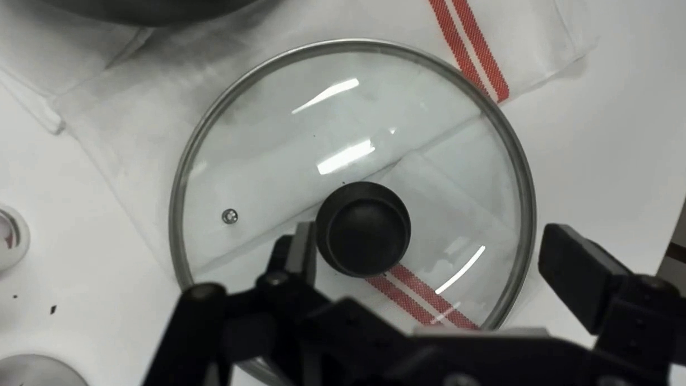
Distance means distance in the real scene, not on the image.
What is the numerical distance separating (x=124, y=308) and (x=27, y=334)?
6.7 cm

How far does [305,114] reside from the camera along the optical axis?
290 mm

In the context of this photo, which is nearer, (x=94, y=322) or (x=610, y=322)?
(x=610, y=322)

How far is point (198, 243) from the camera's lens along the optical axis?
290 millimetres

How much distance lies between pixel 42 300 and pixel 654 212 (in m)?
0.455

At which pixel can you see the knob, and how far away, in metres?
[364,230], 0.224 metres

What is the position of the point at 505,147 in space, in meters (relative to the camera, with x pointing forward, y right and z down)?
(0.302, 0.121, -0.034)

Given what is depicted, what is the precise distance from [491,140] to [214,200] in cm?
20.4

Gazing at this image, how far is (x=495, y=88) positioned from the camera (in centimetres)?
29.9

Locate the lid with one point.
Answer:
(349, 178)

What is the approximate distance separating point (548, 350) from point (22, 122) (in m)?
0.331

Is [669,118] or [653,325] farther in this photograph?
[669,118]

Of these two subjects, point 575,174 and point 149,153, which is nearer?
point 149,153

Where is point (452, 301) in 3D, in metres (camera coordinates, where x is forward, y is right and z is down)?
(0.309, 0.082, 0.082)

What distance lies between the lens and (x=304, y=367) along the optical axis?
102 millimetres

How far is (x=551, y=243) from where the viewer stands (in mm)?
152

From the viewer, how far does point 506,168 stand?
0.996 ft

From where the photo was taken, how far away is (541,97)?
303 millimetres

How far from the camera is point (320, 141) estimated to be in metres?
0.292
